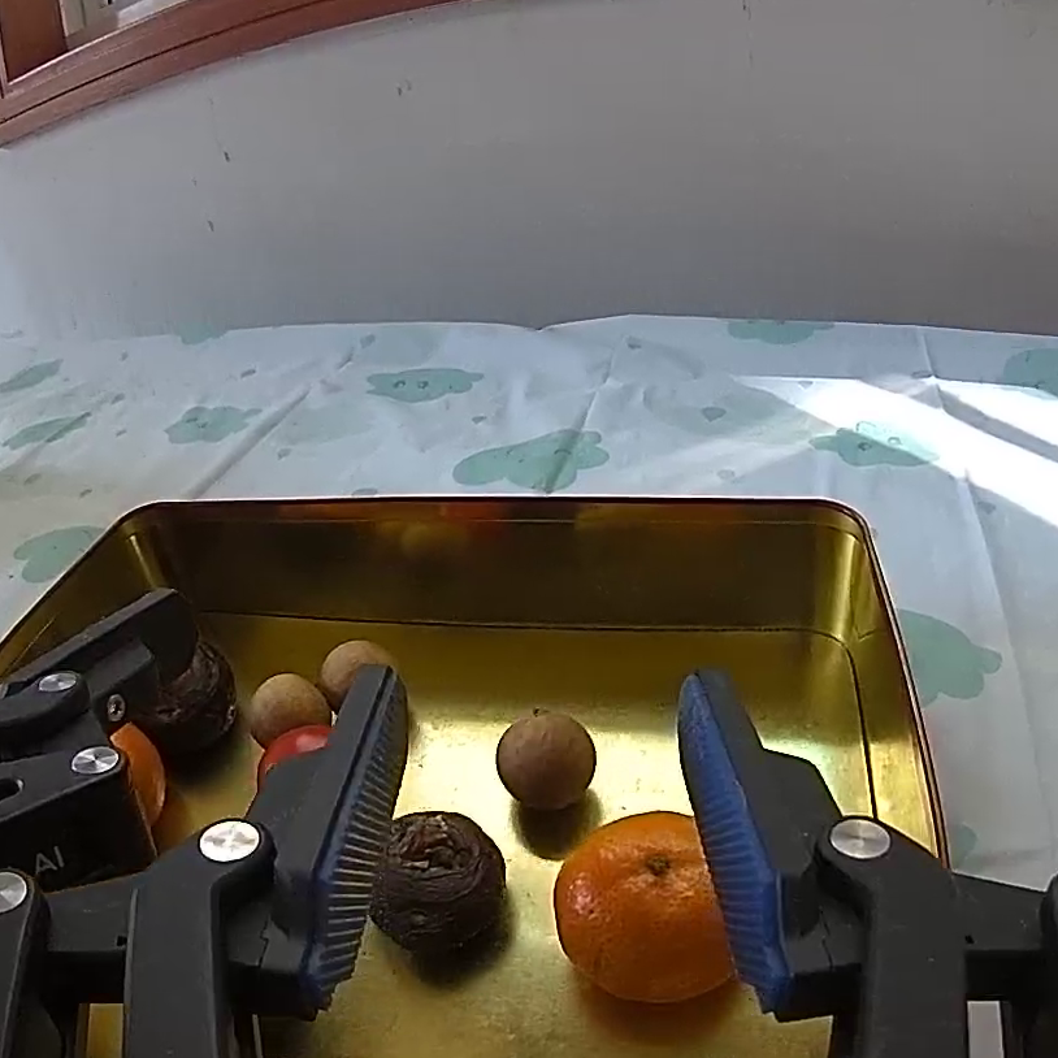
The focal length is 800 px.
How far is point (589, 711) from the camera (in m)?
0.218
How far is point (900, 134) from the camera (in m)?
0.467
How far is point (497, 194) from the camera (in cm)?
58.6
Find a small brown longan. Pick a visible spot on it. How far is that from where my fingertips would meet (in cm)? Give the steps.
Where the fingertips would meet: pixel (549, 705), depth ≈ 12.9 cm
Small brown longan: pixel (549, 751), depth ≈ 18.3 cm
Forward = object depth - fingertip depth = 18.3 - 12.9 = 5.4 cm
Right of the fingertips ≈ 0.1 cm
Down from the fingertips ≈ 2.7 cm
Distance = sqrt(forward^2 + right^2 + down^2) = sqrt(5.4^2 + 0.1^2 + 2.7^2) = 6.0 cm
